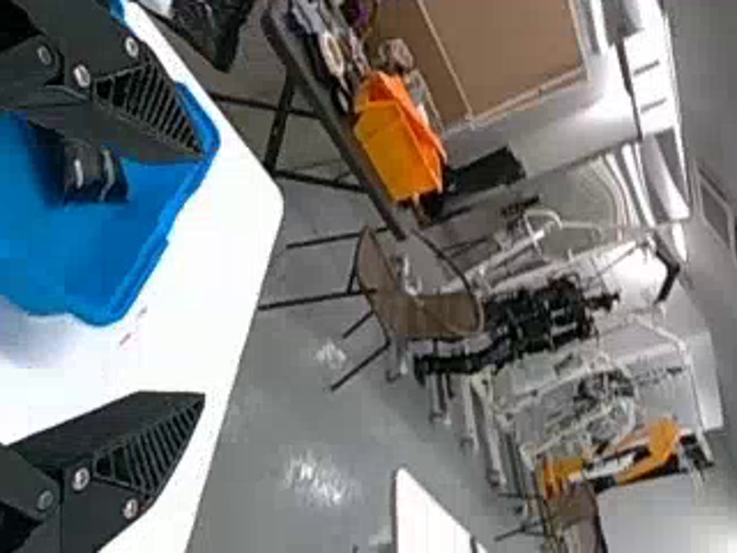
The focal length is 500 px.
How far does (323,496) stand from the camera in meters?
2.02

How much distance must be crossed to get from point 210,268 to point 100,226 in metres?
0.16

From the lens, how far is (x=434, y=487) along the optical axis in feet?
9.91

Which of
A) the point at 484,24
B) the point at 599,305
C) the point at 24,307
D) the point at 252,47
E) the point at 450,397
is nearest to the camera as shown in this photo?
the point at 24,307

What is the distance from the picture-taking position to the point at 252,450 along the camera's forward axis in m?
1.76

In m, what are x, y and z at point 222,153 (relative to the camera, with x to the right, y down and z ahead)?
(-0.215, -0.181, 0.737)

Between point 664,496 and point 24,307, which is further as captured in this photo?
point 664,496

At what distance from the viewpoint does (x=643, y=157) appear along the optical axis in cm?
483.2

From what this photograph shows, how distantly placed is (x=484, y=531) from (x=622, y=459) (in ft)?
9.28

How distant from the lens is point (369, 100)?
1.44m

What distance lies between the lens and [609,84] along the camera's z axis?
4.64m

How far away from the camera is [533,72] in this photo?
3.53m

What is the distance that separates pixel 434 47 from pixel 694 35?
6.790 feet

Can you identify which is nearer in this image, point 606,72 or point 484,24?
point 484,24

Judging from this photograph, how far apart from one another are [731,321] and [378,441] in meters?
4.56

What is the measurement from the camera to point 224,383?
56.5 centimetres

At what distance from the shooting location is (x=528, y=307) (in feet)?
9.95

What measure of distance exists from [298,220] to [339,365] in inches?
31.53

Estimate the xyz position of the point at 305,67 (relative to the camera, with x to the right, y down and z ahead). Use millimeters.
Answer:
(-162, -533, 1275)

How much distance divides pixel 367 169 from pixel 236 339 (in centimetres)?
95.1

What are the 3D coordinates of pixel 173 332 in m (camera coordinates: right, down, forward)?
(-0.204, 0.059, 0.525)

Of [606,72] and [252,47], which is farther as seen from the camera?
[606,72]

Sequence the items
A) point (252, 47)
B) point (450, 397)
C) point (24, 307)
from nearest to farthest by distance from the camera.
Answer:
point (24, 307) → point (252, 47) → point (450, 397)
